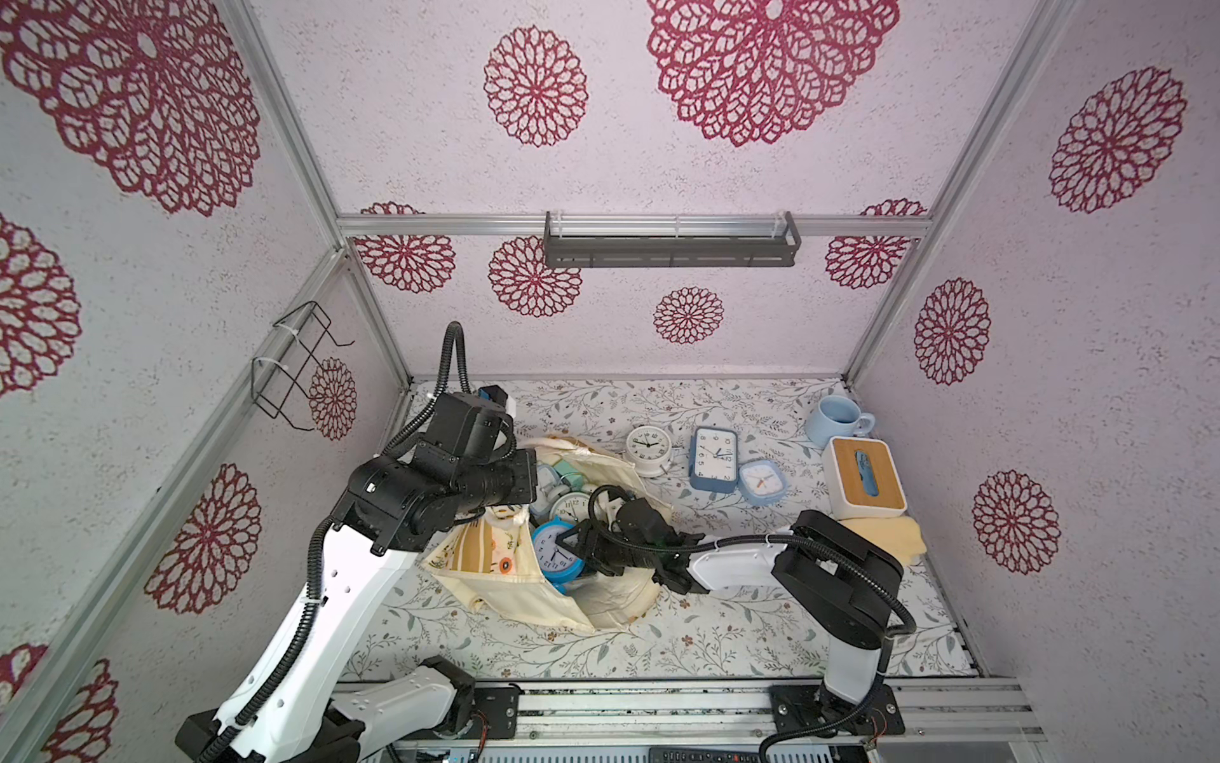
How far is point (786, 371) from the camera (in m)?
1.267
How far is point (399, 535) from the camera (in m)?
0.396
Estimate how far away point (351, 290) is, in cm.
102.7
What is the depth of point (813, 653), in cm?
81.5
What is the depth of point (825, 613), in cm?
50.4
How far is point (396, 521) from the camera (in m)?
0.392
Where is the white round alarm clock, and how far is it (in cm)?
(651, 444), 105.0 cm
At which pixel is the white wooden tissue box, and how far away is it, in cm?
(853, 477), 97.8 cm
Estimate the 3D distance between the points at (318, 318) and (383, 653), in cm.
60.0
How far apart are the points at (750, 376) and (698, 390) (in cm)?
15.9
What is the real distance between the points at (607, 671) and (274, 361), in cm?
73.8
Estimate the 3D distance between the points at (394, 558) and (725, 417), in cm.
89.9
